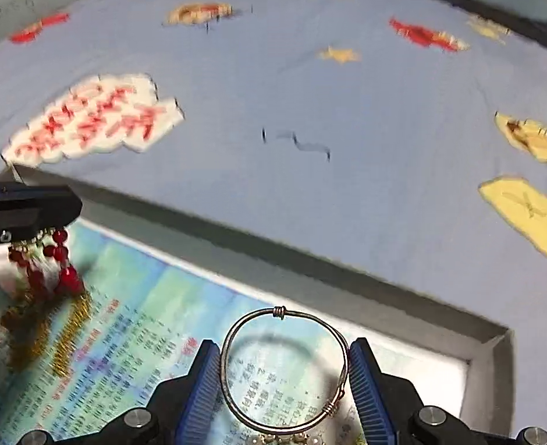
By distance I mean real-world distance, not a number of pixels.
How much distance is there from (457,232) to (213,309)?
0.14 meters

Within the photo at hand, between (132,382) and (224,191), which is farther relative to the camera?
(224,191)

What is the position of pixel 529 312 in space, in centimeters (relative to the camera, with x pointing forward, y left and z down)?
(15.4, -14.0, 4.5)

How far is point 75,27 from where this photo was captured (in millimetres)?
448

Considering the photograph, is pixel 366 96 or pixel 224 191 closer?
pixel 224 191

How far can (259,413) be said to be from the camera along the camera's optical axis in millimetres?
125

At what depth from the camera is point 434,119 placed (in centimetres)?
28.1

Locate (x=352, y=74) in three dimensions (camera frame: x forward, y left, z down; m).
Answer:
(0.334, -0.078, -0.151)

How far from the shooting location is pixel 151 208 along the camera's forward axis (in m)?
0.16

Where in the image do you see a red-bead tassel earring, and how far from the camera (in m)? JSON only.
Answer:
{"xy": [53, 259], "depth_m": 0.159}

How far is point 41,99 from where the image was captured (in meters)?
0.30

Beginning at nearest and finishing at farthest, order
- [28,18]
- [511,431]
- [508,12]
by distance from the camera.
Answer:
[511,431] → [28,18] → [508,12]

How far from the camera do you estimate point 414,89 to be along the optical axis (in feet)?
1.04

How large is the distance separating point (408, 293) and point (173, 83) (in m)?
0.28

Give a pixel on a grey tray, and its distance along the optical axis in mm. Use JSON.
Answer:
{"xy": [489, 341], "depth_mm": 118}

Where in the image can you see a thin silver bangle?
(280, 311)

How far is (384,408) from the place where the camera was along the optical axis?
0.256 ft

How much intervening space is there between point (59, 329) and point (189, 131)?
0.542ft

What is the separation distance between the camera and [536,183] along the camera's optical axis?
9.12 inches

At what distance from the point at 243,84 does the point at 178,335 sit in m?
0.24
